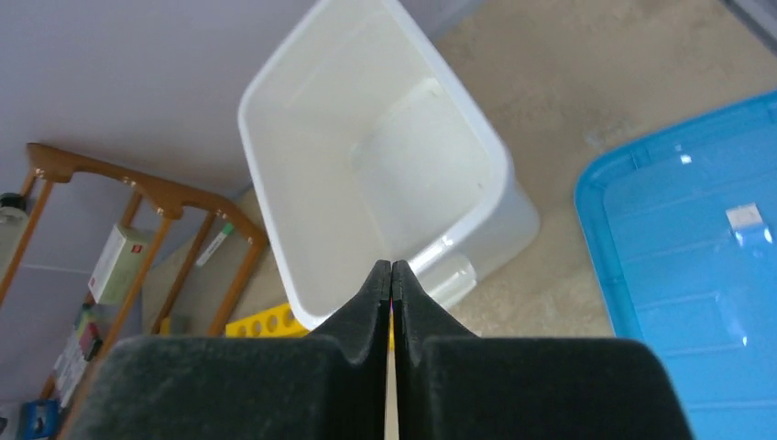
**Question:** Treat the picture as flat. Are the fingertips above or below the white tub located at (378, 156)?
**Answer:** below

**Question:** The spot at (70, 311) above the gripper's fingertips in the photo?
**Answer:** no

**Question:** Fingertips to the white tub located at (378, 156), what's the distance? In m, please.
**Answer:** 0.441 m

